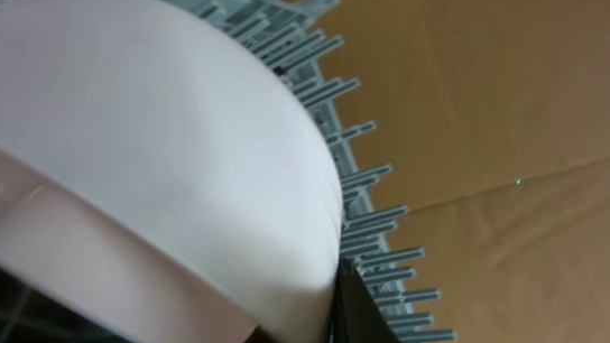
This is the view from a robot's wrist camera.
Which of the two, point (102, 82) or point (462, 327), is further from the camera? Point (462, 327).
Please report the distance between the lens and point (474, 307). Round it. 21 inches.
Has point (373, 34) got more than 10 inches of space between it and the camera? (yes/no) Yes.
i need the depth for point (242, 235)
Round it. 3 inches.
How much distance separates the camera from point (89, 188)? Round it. 3 inches.
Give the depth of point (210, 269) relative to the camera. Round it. 3 inches.
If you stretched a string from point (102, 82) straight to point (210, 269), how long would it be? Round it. 2 inches.
